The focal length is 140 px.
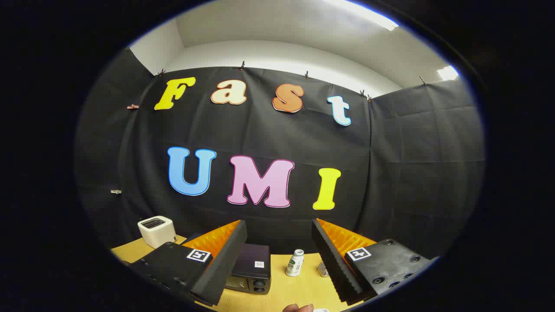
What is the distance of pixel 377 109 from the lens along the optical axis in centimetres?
96.1

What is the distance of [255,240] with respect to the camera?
730mm

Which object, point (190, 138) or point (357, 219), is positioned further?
point (357, 219)

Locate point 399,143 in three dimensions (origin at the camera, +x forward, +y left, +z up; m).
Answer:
(0.787, -0.887, 0.160)

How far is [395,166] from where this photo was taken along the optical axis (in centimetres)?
78.5

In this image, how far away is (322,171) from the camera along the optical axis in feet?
2.794

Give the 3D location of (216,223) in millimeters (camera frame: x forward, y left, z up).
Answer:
(703, 382, -421)

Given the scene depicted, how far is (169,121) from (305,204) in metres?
1.081

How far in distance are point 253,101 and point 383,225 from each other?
1346 millimetres

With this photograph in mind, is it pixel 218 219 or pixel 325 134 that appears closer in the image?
pixel 218 219

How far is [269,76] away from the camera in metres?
0.850

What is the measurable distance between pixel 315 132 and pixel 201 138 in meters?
0.705

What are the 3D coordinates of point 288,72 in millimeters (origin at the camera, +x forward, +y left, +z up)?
(890, -53, 794)

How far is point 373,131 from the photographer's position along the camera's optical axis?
97.5 centimetres

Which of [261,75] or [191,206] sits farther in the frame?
[261,75]

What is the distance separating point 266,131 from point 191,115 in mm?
513

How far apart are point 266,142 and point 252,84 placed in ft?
1.611

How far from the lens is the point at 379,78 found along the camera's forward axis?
3.956ft

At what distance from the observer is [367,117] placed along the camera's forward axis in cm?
99.1

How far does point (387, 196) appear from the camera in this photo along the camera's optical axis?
2.571 feet

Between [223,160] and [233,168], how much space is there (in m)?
0.079
